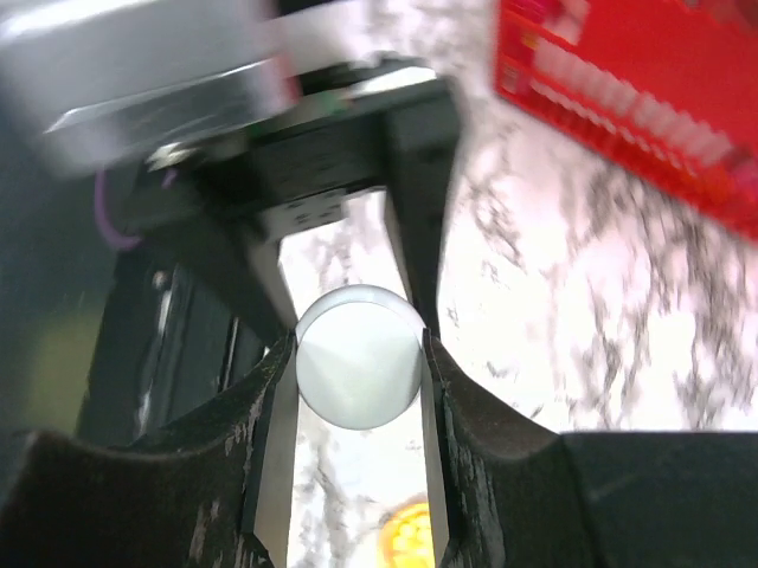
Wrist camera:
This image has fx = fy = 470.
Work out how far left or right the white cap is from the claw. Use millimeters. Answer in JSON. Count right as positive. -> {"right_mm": -1}
